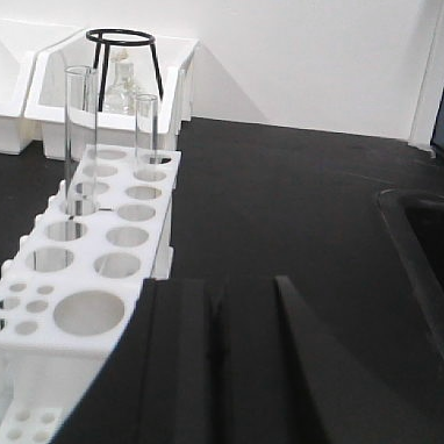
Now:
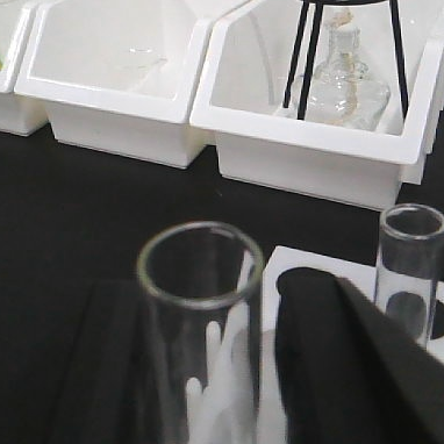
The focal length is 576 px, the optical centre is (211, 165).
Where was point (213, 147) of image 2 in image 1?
[37, 141]
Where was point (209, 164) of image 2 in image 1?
[36, 152]
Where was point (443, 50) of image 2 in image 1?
[179, 72]
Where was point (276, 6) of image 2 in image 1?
[76, 48]
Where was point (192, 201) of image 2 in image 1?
[27, 170]
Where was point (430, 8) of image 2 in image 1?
[177, 56]
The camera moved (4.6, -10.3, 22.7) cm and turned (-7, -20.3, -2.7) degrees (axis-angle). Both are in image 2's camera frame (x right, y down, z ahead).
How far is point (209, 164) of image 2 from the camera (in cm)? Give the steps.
Match in image 1: (36, 152)
Lens distortion: small
Corrected for the turn = (36, 152) rotated by (7, 20.3, 2.7) degrees = (247, 79)
Parallax in y = 79 - 164 = -85 px
Pixels from centre = 79 - 165 = -86 px
Depth = (focal length * move down - pixels from centre * move ahead) / parallax = (576 * (-10.3) - (-86) * 22.7) / (-85) = (-5932.8 - (-1952.2)) / (-85) = -3980.6 / (-85) = 46.8 cm
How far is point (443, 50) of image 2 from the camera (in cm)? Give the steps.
Match in image 1: (179, 72)
Lens distortion: small
Corrected for the turn = (179, 72) rotated by (7, 20.3, 2.7) degrees = (397, -5)
Parallax in y = -5 - 50 = -55 px
Pixels from centre = -5 - 165 = -170 px
Depth = (focal length * move down - pixels from centre * move ahead) / parallax = (576 * (-10.3) - (-170) * 22.7) / (-55) = (-5932.8 - (-3859)) / (-55) = -2073.8 / (-55) = 37.7 cm
